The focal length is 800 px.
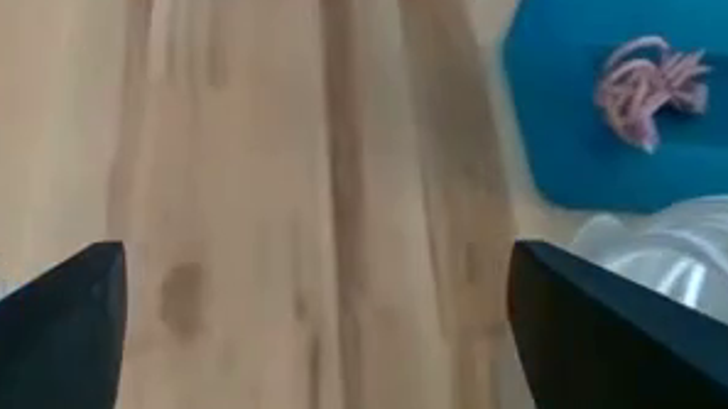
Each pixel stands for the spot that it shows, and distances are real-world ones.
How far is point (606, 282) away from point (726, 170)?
10.91 inches

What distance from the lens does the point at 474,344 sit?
1.135 ft

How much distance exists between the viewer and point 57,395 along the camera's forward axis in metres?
0.08

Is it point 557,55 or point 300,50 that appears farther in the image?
point 300,50

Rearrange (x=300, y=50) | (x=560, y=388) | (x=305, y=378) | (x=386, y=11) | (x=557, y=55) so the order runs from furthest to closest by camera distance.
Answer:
(x=386, y=11) > (x=300, y=50) > (x=557, y=55) > (x=305, y=378) > (x=560, y=388)

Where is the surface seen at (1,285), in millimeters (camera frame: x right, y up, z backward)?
(-141, -32, -295)

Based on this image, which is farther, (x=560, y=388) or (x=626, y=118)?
(x=626, y=118)

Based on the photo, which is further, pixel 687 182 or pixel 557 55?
pixel 557 55

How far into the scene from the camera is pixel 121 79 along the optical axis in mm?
356

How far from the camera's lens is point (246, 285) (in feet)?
1.07

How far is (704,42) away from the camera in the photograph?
46.4 centimetres

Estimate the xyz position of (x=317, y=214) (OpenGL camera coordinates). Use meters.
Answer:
(-0.022, -0.004, -0.353)

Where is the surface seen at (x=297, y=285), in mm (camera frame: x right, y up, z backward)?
(-29, -33, -334)

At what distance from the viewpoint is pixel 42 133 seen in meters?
0.33

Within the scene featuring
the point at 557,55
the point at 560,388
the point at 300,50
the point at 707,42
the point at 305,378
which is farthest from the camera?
the point at 707,42

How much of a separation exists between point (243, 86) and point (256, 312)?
113 mm

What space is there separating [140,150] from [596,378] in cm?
28.3

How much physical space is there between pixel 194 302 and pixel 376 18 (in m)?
0.19

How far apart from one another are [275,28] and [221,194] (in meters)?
0.10

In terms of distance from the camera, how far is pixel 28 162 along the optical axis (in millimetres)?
322

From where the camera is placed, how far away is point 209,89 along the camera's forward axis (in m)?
0.37

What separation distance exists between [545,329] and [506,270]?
271 mm

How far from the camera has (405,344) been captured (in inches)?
13.23
